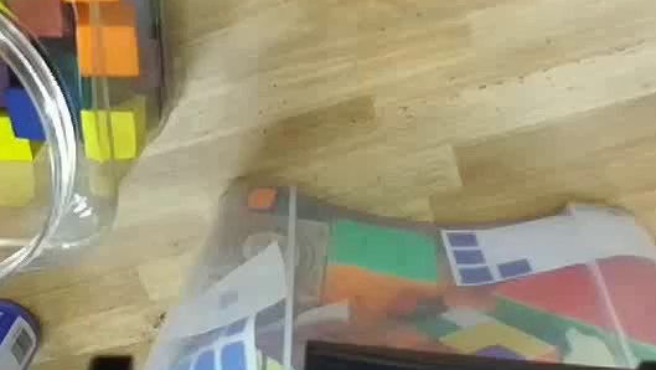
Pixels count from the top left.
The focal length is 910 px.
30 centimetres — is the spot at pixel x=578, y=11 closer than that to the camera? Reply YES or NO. NO
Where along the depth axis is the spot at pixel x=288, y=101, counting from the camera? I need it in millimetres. The depth is 502 millimetres.
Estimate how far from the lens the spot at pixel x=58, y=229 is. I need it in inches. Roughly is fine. About 14 inches.
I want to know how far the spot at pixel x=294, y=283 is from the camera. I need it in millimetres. Estimated at 430 millimetres.
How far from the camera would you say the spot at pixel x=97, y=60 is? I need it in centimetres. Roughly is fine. It's roughly 39 centimetres from the lens.
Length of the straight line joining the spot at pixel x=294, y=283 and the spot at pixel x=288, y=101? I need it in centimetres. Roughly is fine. Roughly 12 centimetres in a straight line.
